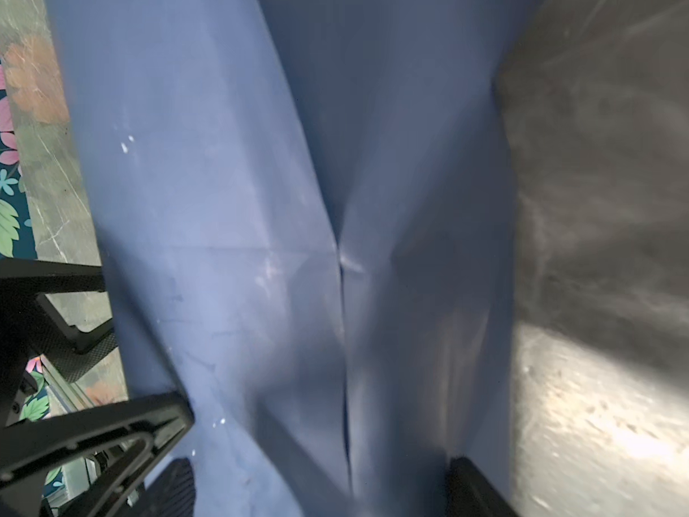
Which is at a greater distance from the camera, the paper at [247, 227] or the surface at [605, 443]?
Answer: the surface at [605, 443]
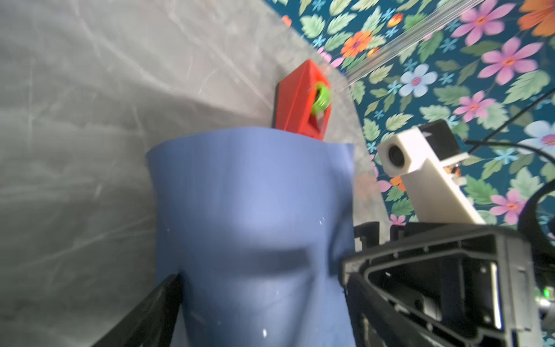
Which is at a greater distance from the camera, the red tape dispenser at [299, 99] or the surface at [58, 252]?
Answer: the red tape dispenser at [299, 99]
